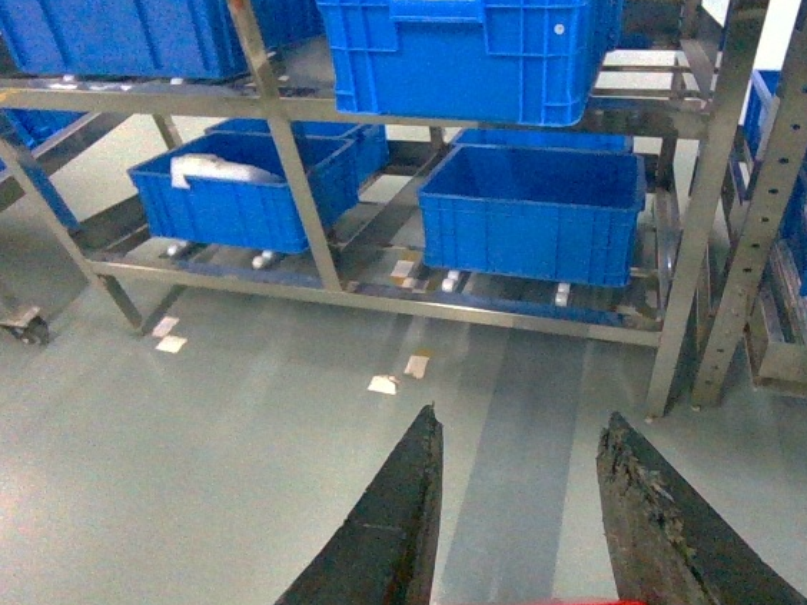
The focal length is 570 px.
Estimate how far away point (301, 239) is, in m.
1.272
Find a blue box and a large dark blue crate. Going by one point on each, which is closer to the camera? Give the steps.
Blue box: pixel (545, 213), depth ~ 106.8 cm
Large dark blue crate: pixel (221, 212), depth ~ 127.7 cm
Depths: 106.8 < 127.7
Closer to the camera: blue box
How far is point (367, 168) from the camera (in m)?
1.611
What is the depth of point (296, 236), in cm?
126.3
